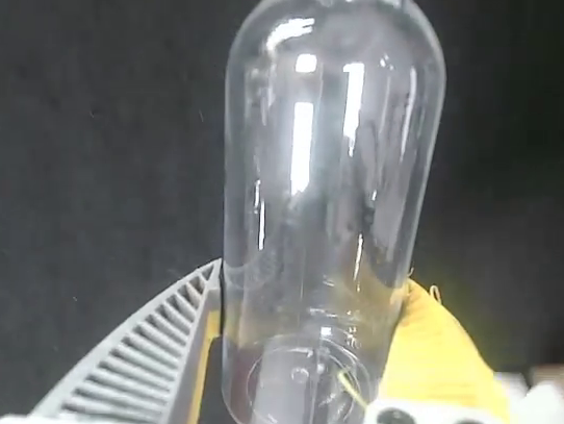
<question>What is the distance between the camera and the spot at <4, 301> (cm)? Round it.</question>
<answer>It's 24cm away.</answer>
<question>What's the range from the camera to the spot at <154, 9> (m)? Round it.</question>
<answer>I'd say 0.18m.</answer>
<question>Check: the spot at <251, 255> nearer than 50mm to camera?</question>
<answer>no</answer>
